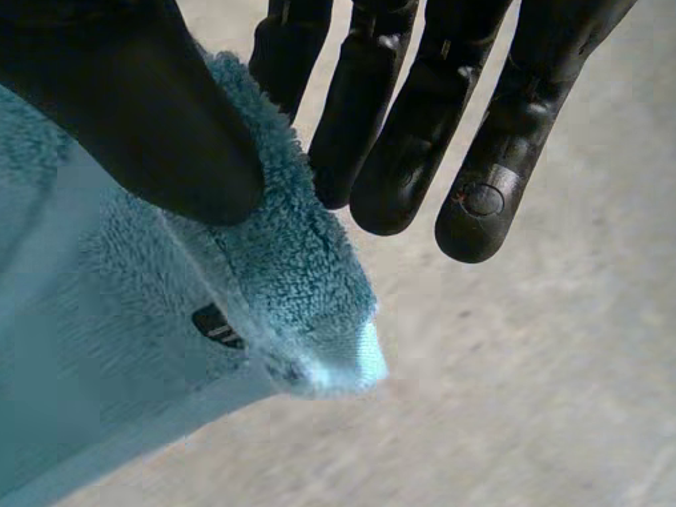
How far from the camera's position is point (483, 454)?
0.755 meters

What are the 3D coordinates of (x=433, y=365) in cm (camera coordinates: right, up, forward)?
(13.1, -15.5, 73.6)

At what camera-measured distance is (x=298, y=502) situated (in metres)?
0.656

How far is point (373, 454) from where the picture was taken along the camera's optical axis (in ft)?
2.290

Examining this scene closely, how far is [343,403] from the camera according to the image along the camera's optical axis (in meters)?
0.688

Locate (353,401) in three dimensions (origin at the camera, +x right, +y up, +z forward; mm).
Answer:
(19, -194, 693)

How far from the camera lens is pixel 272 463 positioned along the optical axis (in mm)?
639

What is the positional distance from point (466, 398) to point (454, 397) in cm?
2.0

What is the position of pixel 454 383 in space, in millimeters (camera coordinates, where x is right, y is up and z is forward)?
(162, -183, 746)

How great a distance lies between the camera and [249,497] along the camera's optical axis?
626 mm

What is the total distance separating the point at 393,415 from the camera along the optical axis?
0.711 meters

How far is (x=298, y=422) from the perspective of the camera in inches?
26.13

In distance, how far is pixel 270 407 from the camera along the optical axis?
654 mm
